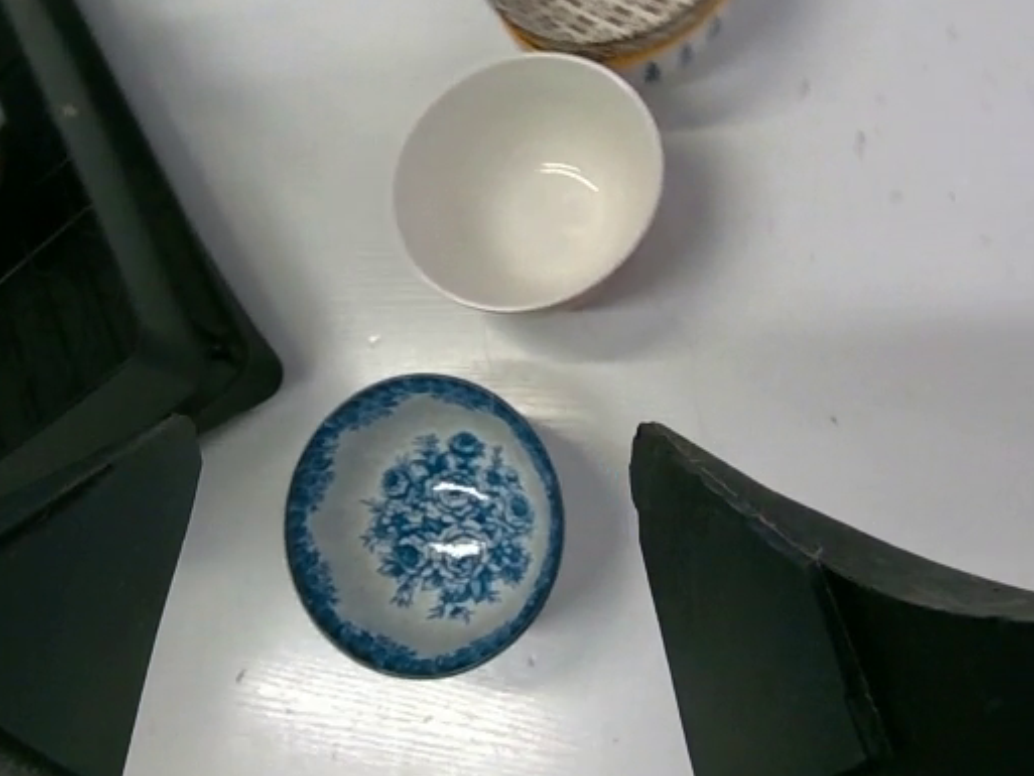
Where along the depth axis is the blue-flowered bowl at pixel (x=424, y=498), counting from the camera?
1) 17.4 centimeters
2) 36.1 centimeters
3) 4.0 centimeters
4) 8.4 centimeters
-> 2
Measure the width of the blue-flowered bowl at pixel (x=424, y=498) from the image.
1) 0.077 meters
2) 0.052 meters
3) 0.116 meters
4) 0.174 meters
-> 3
